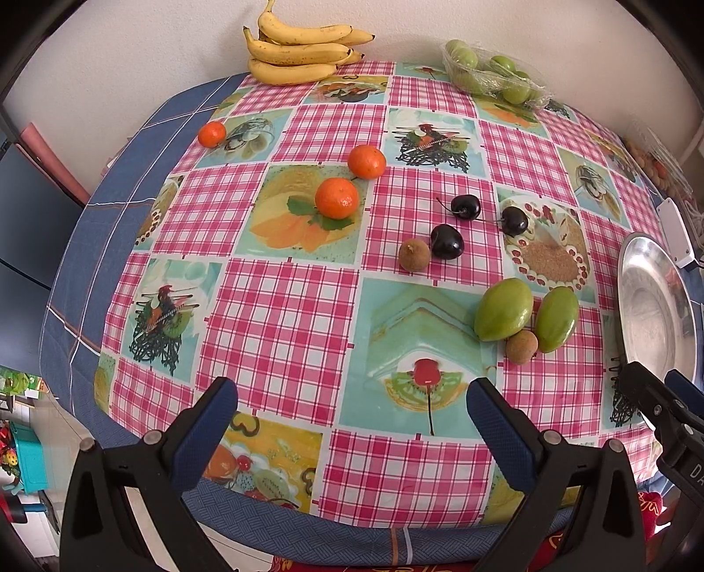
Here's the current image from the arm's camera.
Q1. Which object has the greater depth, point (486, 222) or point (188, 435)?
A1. Point (486, 222).

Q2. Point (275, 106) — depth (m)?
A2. About 0.313 m.

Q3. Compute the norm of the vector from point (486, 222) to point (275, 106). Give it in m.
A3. About 0.334 m.

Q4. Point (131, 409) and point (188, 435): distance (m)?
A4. About 0.226 m.

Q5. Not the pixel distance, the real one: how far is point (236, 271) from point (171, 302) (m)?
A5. About 0.077 m.

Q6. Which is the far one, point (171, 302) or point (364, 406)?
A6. Point (171, 302).

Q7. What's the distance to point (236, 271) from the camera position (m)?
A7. About 0.228 m.

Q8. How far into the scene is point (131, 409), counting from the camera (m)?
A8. About 0.191 m.

